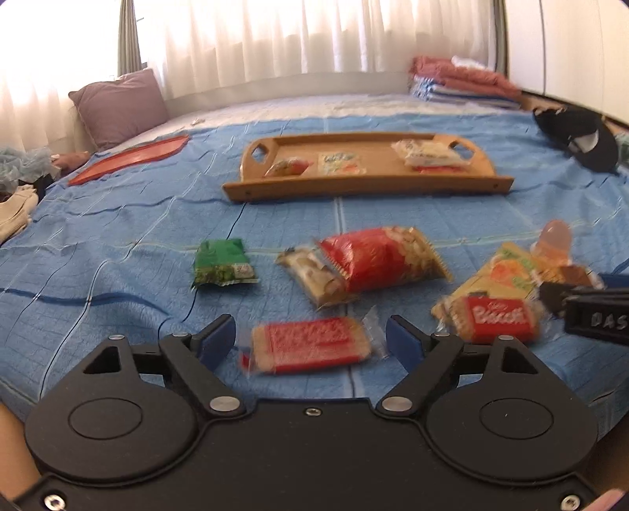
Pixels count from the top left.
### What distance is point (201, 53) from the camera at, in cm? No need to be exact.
137 centimetres

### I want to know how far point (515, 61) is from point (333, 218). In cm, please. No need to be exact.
171 centimetres

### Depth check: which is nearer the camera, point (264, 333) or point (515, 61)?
point (264, 333)

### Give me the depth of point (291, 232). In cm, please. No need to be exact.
27 centimetres

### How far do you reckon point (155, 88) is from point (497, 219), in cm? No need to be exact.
182 centimetres

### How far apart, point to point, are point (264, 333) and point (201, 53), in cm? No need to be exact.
183 centimetres

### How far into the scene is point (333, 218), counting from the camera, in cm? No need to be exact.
29 centimetres

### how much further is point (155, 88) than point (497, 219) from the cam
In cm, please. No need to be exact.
109 centimetres

